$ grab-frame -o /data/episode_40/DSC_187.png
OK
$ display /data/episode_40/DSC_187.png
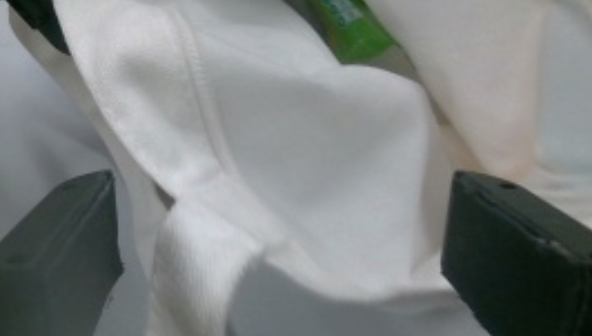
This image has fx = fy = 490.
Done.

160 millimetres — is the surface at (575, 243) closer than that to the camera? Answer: Yes
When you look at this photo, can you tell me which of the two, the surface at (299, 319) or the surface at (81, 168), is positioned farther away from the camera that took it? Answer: The surface at (81, 168)
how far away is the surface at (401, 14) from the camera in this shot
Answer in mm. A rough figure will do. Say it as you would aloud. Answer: Two hundred sixteen millimetres
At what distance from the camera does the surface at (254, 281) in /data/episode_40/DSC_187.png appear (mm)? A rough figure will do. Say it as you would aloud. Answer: Two hundred forty millimetres
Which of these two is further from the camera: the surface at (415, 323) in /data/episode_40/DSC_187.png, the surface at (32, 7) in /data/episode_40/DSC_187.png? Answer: The surface at (415, 323) in /data/episode_40/DSC_187.png
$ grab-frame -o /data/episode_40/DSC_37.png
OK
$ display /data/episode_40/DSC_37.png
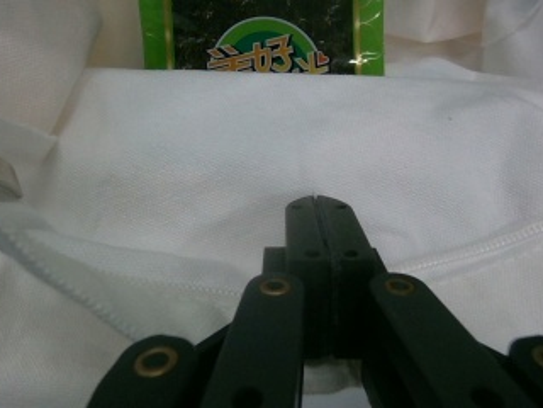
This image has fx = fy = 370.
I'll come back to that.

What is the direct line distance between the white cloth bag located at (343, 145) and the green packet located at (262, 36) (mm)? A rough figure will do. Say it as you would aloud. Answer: Ninety-one millimetres
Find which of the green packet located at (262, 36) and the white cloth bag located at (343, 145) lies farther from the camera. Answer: The green packet
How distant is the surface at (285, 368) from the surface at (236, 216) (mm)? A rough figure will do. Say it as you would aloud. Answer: Fifty-two millimetres
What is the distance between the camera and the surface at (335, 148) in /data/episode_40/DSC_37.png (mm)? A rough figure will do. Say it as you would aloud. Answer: One hundred one millimetres
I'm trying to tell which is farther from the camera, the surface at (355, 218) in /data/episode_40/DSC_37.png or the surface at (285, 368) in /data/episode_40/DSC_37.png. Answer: The surface at (355, 218) in /data/episode_40/DSC_37.png
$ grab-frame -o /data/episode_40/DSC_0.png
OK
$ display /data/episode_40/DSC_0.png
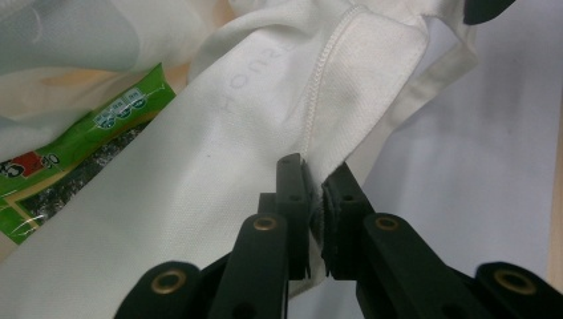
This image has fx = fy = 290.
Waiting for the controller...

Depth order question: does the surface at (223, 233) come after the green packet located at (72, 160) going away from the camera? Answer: No
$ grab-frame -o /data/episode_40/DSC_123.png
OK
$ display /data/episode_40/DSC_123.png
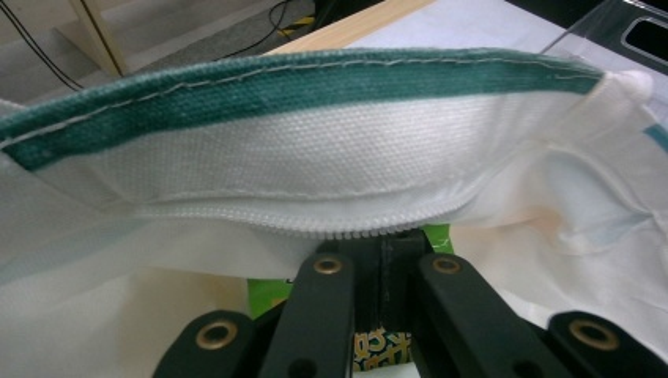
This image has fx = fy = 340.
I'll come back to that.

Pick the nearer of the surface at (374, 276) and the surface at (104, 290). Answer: The surface at (374, 276)
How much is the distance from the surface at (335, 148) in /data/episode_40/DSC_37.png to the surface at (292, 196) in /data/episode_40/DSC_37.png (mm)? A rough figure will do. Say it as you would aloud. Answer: Eighteen millimetres
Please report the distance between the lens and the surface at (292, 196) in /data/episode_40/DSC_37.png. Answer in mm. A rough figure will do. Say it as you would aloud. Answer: Ninety-nine millimetres
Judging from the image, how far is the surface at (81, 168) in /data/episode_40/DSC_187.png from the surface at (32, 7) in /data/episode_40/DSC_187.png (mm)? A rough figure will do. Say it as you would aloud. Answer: One hundred thirty-three millimetres
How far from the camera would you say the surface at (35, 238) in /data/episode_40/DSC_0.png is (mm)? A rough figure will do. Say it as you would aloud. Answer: One hundred forty-five millimetres
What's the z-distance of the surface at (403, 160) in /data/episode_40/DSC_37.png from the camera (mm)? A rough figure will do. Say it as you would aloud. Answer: One hundred two millimetres
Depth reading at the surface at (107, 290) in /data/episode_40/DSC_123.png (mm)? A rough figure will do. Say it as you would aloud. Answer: Two hundred twenty-six millimetres
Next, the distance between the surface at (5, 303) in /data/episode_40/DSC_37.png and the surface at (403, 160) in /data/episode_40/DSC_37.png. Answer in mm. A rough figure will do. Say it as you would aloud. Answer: One hundred twenty-one millimetres
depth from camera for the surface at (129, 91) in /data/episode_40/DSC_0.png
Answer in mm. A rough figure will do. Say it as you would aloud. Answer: One hundred seventy millimetres
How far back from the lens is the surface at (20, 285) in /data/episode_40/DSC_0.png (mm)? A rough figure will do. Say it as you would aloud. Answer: One hundred thirty-five millimetres
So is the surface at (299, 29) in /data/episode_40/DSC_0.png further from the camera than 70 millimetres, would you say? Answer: Yes
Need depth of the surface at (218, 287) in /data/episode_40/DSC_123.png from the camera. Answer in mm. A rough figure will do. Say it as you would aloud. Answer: Two hundred thirty-one millimetres
